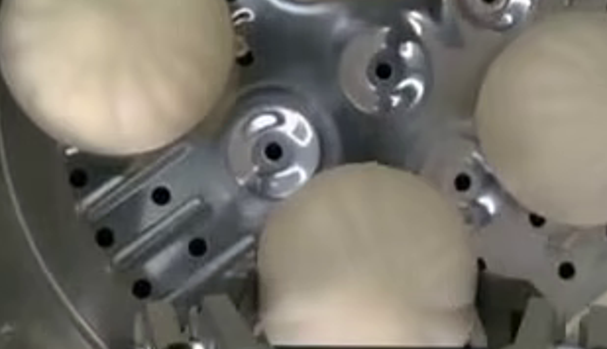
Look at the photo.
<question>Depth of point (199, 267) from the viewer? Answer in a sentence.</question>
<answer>Looking through the camera, point (199, 267) is about 0.243 m away.</answer>
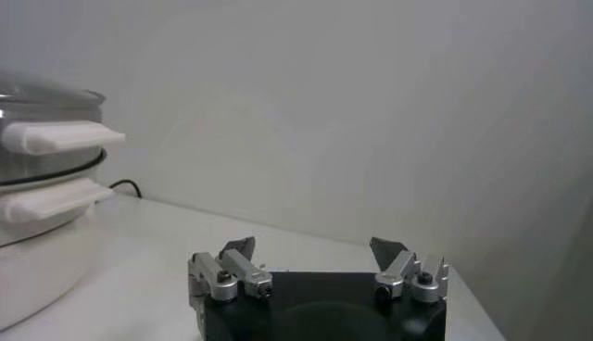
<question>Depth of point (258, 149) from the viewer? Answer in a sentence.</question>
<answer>Looking through the camera, point (258, 149) is about 0.584 m away.</answer>
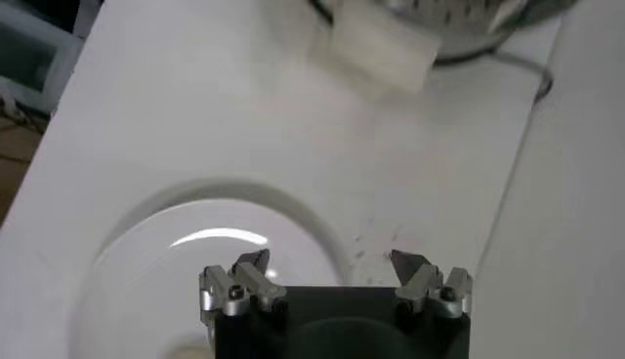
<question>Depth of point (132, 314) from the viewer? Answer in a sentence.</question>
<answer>Looking through the camera, point (132, 314) is about 0.375 m away.</answer>
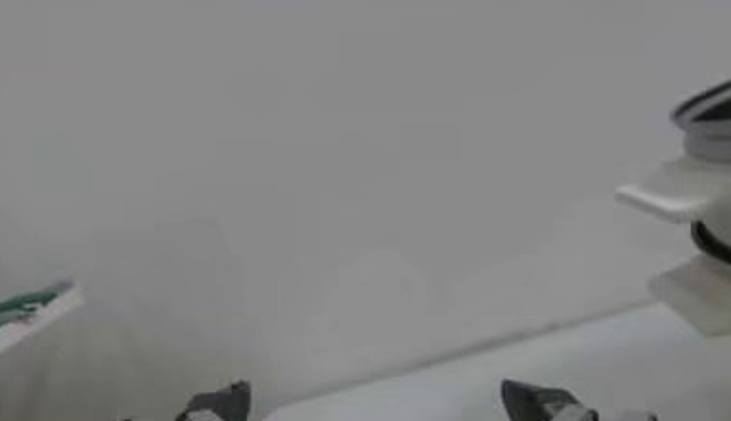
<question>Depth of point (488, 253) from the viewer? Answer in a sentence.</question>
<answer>Looking through the camera, point (488, 253) is about 0.675 m away.</answer>
